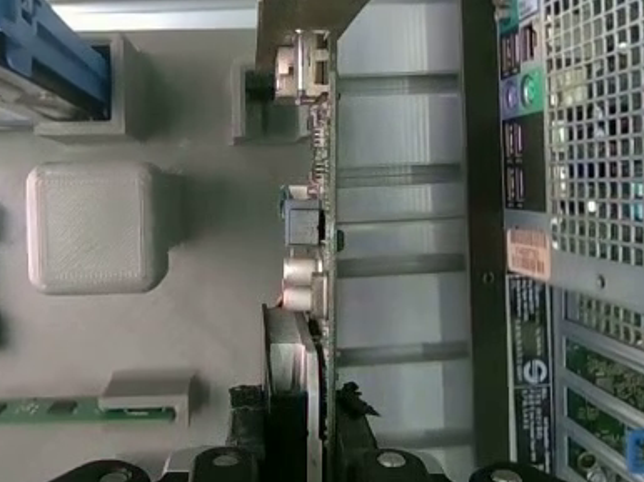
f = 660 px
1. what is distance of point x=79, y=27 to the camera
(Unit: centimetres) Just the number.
27.3
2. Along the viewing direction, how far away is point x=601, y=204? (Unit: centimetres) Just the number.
20.9
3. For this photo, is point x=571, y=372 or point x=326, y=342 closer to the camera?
point x=326, y=342
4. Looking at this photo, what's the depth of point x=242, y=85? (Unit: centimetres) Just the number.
23.8
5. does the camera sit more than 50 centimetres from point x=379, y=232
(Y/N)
N
